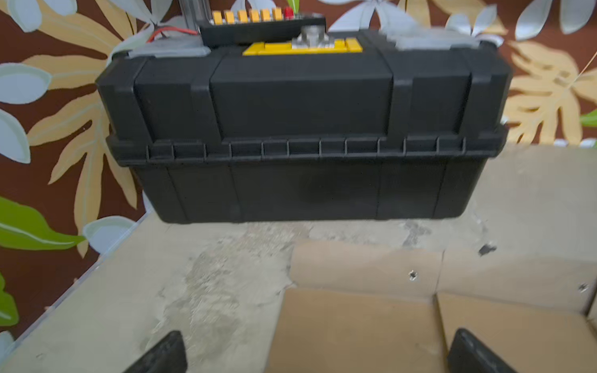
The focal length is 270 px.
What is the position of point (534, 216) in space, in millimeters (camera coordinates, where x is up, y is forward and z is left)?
(-36, 313, -298)

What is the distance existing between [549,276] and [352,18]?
451mm

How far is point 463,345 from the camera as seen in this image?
0.082m

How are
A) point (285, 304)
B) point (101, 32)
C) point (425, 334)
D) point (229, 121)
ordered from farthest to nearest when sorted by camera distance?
point (101, 32)
point (229, 121)
point (285, 304)
point (425, 334)

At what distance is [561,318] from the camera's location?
0.210m

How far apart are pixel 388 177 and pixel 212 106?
0.189 m

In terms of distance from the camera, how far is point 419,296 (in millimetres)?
242

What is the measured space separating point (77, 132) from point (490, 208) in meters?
0.521

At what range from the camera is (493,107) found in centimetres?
24.0

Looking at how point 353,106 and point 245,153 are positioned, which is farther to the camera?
point 245,153

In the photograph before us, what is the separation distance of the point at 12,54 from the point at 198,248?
9.64 inches

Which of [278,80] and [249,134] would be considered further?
[249,134]

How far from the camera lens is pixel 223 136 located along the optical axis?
27.9cm

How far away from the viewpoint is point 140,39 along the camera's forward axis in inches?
16.70

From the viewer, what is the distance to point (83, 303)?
279 mm

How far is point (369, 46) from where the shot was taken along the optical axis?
0.872ft

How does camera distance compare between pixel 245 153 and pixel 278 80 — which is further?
pixel 245 153

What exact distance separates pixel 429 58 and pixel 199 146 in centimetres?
23.2

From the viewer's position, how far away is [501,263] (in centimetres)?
22.1

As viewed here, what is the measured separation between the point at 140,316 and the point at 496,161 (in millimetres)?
525

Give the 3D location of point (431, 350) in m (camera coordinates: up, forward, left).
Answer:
(-0.122, 0.203, -0.106)

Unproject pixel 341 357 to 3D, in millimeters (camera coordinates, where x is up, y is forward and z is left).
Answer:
(-127, 208, -35)

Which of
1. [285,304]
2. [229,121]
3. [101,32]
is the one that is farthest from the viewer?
[101,32]
